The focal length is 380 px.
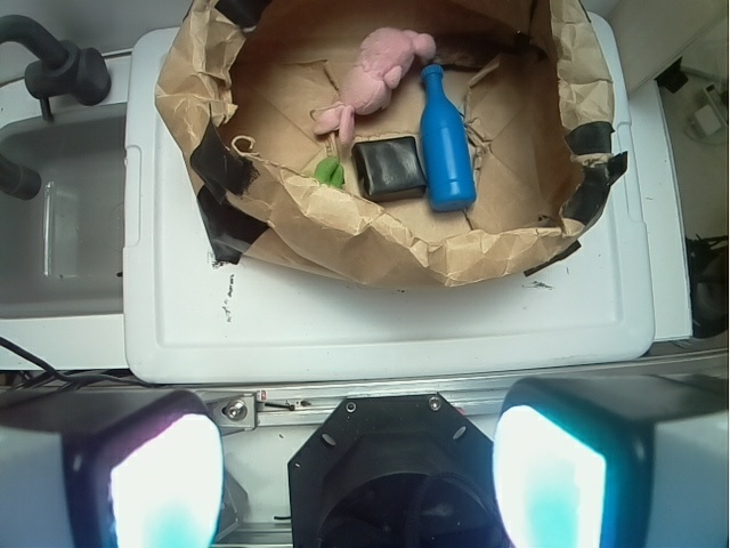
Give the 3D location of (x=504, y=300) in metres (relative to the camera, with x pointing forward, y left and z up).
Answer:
(0.294, -0.124, -0.017)

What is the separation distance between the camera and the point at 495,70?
11.65 inches

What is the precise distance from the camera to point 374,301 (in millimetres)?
292

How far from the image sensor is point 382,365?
288 mm

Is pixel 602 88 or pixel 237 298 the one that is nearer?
pixel 602 88

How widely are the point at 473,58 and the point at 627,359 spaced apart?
275 mm

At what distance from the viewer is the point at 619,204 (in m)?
0.300

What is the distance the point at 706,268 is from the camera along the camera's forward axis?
0.969 feet

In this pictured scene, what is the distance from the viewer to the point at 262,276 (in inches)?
11.58

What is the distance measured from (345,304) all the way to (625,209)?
0.247 metres

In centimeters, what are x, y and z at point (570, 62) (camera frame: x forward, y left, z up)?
(20.2, -12.8, 12.4)

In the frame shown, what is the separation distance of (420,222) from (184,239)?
0.611 ft

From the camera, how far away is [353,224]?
18.6 cm

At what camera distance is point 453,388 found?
0.943ft

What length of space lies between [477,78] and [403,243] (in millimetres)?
196

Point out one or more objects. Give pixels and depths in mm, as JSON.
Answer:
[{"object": "bin", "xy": [378, 331], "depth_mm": 291}]

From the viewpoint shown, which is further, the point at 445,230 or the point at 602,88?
the point at 445,230
